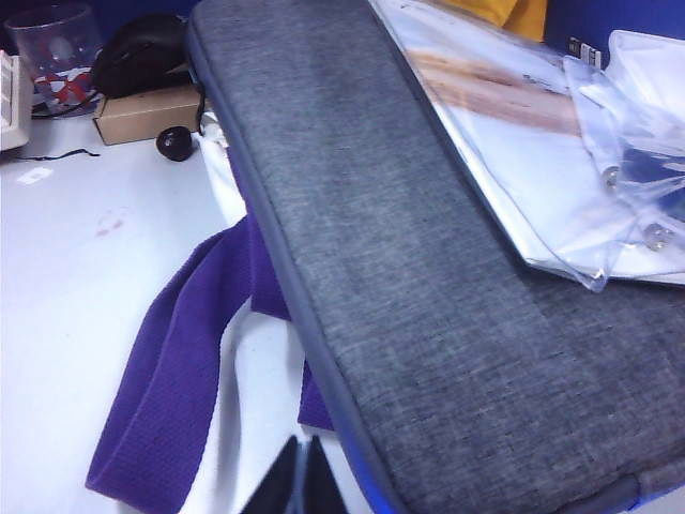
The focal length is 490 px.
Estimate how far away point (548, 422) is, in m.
0.136
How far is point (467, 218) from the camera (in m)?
0.202
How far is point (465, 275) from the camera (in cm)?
17.8
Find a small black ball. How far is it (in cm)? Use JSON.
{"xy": [174, 141], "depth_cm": 41.3}
